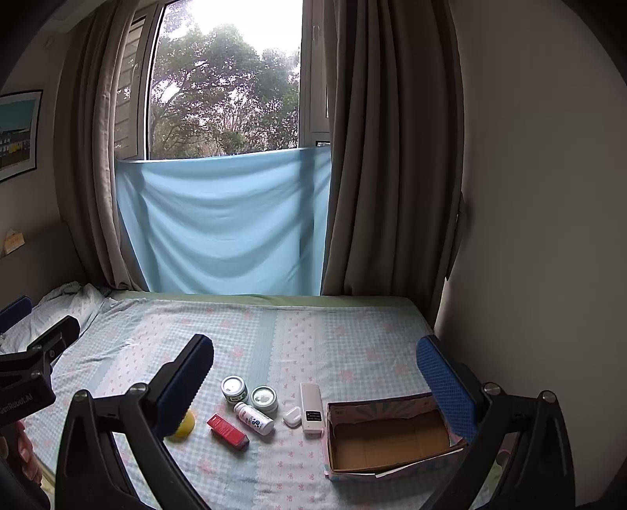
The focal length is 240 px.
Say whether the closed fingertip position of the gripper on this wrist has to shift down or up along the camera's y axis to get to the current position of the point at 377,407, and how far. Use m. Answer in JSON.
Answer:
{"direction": "down", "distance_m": 0.277}

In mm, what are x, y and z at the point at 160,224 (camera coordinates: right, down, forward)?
(-800, -225, 1060)

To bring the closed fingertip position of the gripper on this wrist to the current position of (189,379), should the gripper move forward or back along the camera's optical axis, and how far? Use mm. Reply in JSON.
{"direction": "back", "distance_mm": 44}

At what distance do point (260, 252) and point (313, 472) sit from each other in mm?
968

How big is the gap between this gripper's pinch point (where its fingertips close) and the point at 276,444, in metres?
0.498

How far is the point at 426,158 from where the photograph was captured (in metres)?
0.779

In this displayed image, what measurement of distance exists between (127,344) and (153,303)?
256mm

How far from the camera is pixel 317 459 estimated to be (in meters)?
0.411

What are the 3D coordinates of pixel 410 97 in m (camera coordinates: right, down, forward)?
(0.355, -0.620, 0.666)

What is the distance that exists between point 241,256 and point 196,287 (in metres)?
0.330

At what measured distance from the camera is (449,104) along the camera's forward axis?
62.4 cm

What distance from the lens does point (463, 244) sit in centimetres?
81.2

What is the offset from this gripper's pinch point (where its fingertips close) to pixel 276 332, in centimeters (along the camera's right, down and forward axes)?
(-12.8, 18.7, 66.3)

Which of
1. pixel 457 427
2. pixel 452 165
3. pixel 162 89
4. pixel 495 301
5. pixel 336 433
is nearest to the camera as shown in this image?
pixel 457 427

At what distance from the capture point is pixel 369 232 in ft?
3.005

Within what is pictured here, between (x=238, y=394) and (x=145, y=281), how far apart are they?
1.094 metres

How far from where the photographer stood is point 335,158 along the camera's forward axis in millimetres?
838

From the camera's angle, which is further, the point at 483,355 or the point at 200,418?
the point at 483,355

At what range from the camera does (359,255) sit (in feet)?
3.148

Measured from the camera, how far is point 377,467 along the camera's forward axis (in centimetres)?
31.5

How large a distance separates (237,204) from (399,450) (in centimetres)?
110.4

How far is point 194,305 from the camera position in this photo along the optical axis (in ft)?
2.907

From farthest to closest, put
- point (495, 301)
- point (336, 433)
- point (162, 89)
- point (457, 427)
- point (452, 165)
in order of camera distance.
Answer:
point (162, 89) > point (452, 165) > point (495, 301) > point (336, 433) > point (457, 427)

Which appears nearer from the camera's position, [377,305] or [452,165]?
[452,165]

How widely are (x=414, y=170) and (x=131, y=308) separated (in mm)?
1334

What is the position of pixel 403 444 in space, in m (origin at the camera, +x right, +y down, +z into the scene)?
(0.207, 0.411, 0.418)

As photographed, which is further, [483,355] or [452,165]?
[452,165]
